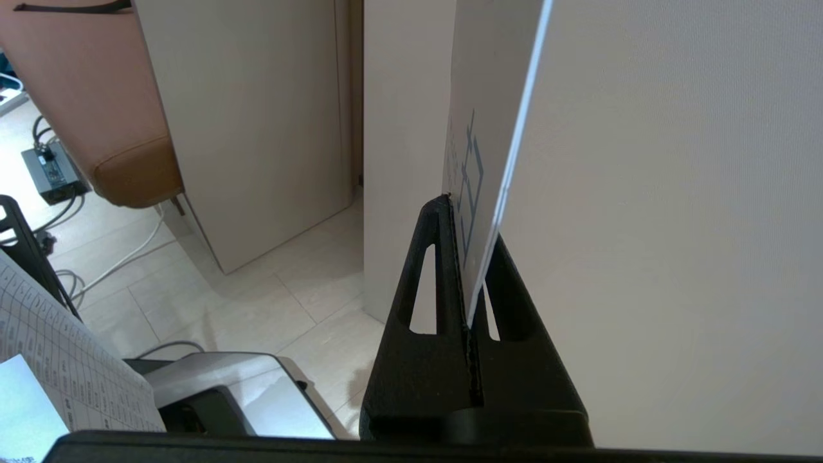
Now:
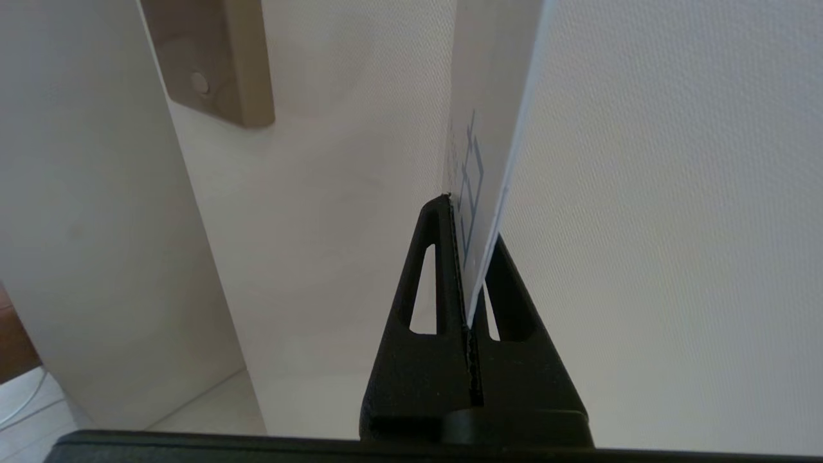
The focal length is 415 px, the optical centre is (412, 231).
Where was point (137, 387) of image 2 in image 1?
[240, 226]
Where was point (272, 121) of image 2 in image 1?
out of view
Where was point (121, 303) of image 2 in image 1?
[233, 148]
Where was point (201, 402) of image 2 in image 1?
[285, 248]
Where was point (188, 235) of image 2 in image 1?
[283, 92]
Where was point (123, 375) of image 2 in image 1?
[231, 214]
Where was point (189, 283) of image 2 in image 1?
[280, 138]
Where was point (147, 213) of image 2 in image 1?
[254, 66]
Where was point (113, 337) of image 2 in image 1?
[226, 178]
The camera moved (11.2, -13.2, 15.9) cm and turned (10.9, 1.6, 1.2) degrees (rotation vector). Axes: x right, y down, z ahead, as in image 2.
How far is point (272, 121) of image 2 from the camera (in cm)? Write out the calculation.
Same point in image 1: out of view, so can't triangulate
Estimated depth ≈ 25.9 cm
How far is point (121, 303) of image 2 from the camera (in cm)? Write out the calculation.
Same point in image 1: (233, 148)
Lens distortion: small
With the camera's turn undone = (233, 148) rotated by (-10.9, -1.6, -1.2) degrees = (222, 231)
Disparity in x = 222 - 121 = 101 px
Pixels from centre = 222 - 412 = -190 px
Depth = (focal length · move right - pixels from centre · move ahead) / disparity = (415 · 11.2 - (-190) · 15.9) / 101 = (4648 - (-3021)) / 101 = 7669 / 101 = 75.9 cm
